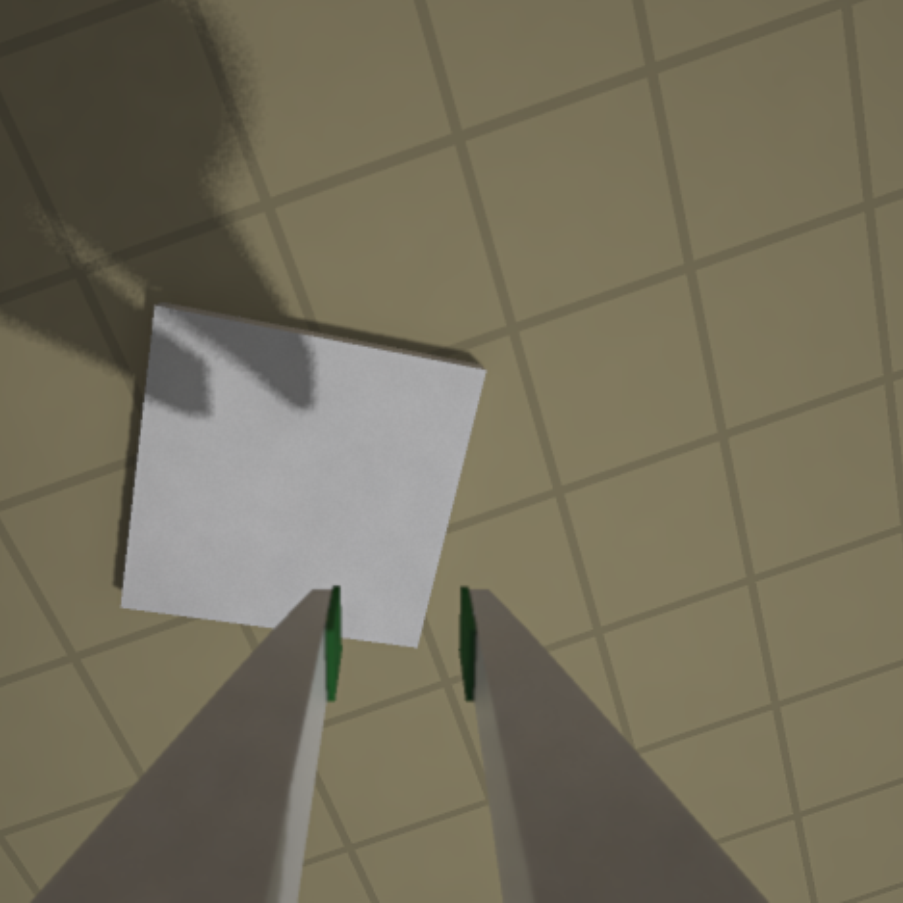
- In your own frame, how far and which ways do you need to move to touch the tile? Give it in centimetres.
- Go 2.8 cm left, 0.7 cm up and 6.0 cm forward.
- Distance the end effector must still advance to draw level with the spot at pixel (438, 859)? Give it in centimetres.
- Roughly 7.4 cm ahead of the tips.
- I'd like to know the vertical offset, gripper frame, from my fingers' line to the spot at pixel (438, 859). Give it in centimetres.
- Target offset 13.3 cm down.
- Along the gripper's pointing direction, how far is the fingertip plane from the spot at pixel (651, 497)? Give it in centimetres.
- About 7.6 cm along the axis.
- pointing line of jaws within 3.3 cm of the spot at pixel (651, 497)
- Nope
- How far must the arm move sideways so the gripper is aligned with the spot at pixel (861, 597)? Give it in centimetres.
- Looks like 14.3 cm right.
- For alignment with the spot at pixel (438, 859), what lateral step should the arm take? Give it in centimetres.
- 1.2 cm right, more or less.
